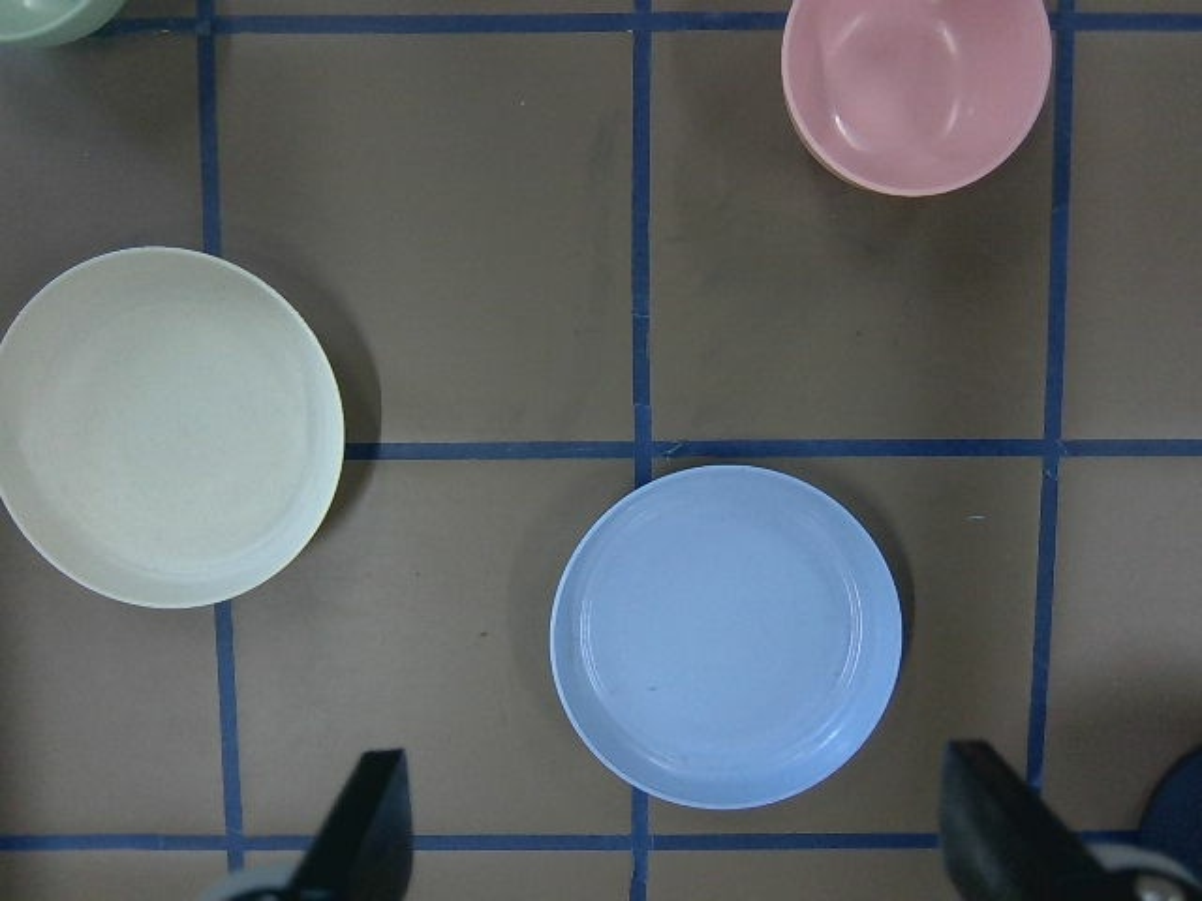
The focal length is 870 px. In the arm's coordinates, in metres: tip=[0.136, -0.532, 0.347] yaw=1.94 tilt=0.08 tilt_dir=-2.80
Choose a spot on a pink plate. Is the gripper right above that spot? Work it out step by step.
Pink plate: at (911, 94)
Spot straight below the gripper: (627, 534)
Offset right in the picture ~ 0.163 m
Offset up in the picture ~ 0.242 m
Picture right, in the arm's axes = (cos(yaw), sin(yaw)) = (cos(1.94), sin(1.94)) = (-0.361, 0.933)
Picture up, in the arm's axes = (-sin(yaw), cos(yaw)) = (-0.933, -0.361)
Move = offset right * picture right + offset up * picture up = 0.163 * (-0.361, 0.933) + 0.242 * (-0.933, -0.361) = (-0.285, 0.065) m
New position = tip + move = (0.136, -0.532) + (-0.285, 0.065) = (-0.149, -0.467) m
Length of the move = sqrt((-0.285)**2 + 0.065**2) = 0.292 m
Lined up (within 0.02 m)? 0.292 >= 0.02, so no
